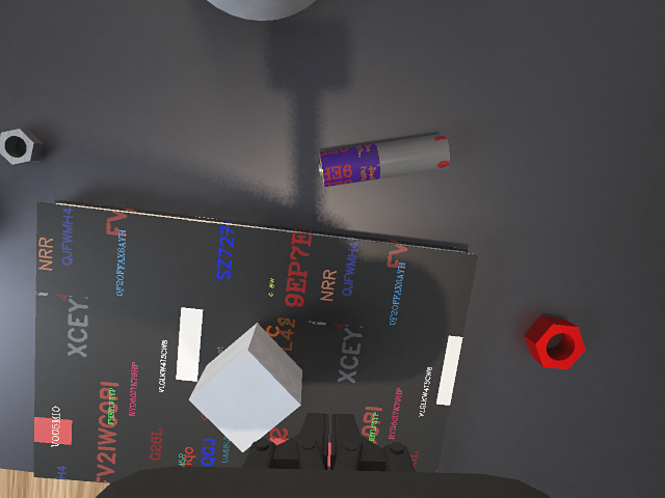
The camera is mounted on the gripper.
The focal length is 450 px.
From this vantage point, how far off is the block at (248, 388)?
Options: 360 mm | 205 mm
205 mm
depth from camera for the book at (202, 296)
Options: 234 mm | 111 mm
234 mm
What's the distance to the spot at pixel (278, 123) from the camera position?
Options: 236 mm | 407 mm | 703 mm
236 mm
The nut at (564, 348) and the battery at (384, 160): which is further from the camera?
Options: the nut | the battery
the nut
